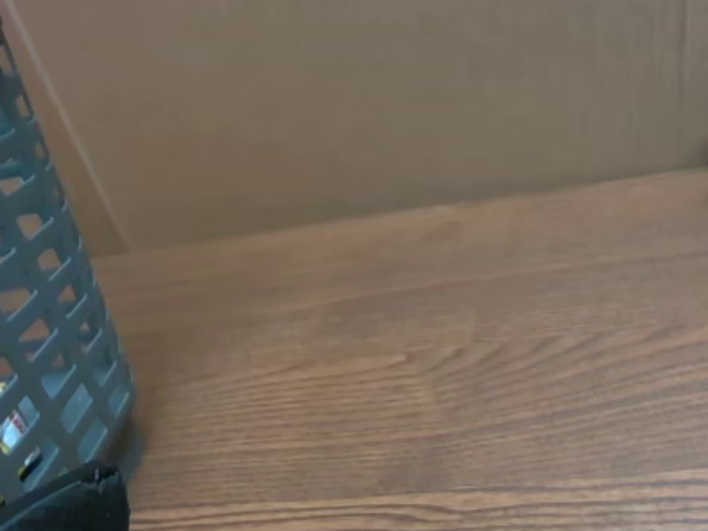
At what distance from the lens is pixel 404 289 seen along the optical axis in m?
0.489

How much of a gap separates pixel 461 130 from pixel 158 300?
349 millimetres

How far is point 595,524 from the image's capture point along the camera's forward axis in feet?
0.834

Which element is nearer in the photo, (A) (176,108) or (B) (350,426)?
(B) (350,426)

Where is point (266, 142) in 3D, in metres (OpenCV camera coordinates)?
(-0.095, -0.136, 0.669)

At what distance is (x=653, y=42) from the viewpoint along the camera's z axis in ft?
1.699

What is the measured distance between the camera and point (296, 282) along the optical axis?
1.814ft

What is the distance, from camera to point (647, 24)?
0.512m

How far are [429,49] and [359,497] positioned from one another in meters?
0.436

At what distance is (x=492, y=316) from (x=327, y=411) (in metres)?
0.139

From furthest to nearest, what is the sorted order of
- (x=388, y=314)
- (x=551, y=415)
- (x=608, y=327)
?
(x=388, y=314)
(x=608, y=327)
(x=551, y=415)

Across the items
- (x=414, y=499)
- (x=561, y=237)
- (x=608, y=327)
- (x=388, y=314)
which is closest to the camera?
(x=414, y=499)

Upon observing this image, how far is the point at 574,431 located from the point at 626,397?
0.041 m

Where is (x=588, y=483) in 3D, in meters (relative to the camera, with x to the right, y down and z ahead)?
(0.117, 0.109, 0.275)

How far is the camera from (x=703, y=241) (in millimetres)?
436

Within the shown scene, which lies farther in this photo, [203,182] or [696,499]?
[203,182]

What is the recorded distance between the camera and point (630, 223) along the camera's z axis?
0.490 m

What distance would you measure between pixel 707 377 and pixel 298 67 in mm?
483

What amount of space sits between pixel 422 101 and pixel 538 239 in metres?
0.197

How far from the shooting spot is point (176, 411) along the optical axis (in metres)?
0.421

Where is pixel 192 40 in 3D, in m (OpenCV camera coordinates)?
(-0.165, -0.233, 0.636)

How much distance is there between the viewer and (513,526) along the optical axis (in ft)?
0.873

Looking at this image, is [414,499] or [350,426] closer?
[414,499]
